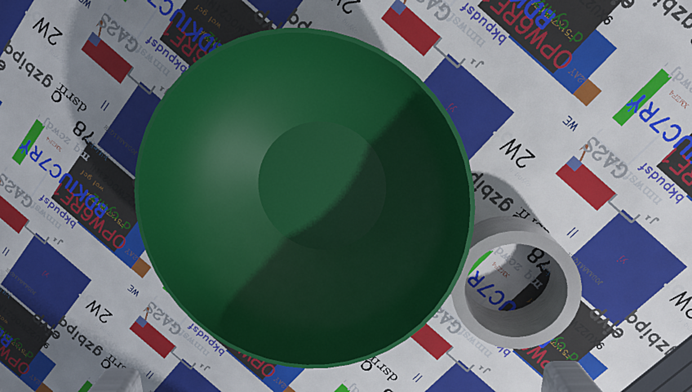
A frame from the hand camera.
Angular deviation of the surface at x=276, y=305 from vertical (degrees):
41
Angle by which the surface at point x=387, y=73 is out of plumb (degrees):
24
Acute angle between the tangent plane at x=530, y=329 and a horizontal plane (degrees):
90
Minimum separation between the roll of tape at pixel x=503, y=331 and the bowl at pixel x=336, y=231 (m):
0.014
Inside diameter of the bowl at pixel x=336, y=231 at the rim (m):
0.234
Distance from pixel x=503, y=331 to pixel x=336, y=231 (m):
0.159
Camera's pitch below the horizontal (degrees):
76
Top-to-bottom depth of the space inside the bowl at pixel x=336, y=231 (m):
0.088
